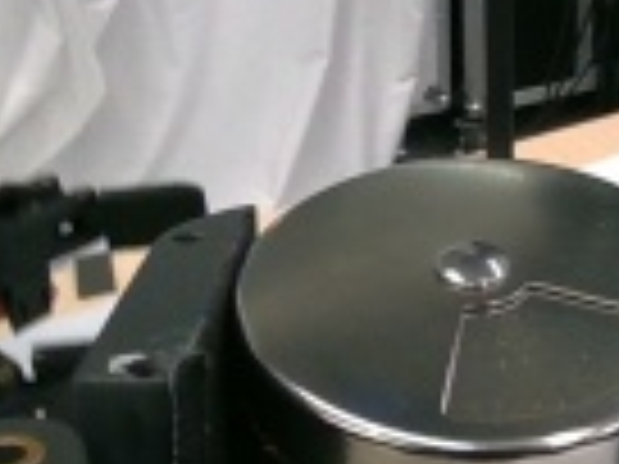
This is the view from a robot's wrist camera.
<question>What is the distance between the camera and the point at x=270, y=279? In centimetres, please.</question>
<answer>about 8.8 cm</answer>
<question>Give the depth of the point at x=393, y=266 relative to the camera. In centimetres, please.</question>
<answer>about 8.8 cm</answer>
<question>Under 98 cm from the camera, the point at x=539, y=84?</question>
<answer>no</answer>
